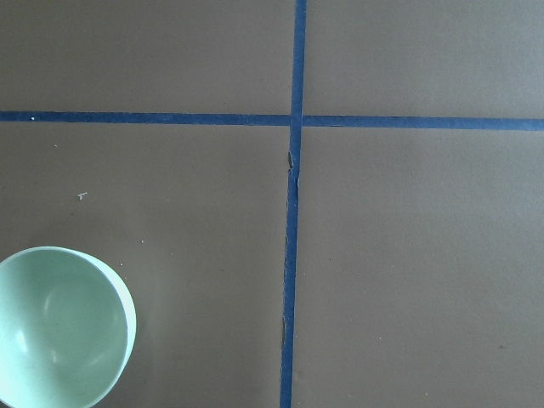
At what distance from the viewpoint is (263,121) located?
361 mm

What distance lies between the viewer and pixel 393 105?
353 mm

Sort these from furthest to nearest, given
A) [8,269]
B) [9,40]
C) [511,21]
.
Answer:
[9,40]
[511,21]
[8,269]

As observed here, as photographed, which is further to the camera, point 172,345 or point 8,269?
point 172,345

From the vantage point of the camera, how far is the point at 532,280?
1.117 feet

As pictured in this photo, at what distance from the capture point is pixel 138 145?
1.212 feet

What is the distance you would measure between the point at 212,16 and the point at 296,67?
0.09 m

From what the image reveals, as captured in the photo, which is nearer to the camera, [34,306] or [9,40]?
[34,306]

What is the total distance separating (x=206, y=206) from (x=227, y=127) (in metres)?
0.07

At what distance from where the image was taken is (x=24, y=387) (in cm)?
32.7

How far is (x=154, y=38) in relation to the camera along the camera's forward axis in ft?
1.22

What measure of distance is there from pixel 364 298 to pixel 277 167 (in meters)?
0.14

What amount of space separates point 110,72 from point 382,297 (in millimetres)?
328

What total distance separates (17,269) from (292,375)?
0.25m

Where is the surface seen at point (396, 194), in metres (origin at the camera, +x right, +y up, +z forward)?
(0.110, 0.008, 0.351)

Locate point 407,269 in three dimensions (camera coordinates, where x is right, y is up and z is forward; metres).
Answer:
(0.119, -0.060, 0.348)

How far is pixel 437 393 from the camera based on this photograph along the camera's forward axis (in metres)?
0.34

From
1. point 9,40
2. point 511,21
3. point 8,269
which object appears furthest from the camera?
point 9,40

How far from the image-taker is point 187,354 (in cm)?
36.0

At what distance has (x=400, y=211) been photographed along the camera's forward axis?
1.149 ft

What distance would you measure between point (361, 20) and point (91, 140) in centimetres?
27.5

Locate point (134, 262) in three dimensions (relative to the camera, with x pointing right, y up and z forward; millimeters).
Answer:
(-129, -56, 367)

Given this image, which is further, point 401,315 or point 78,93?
point 78,93
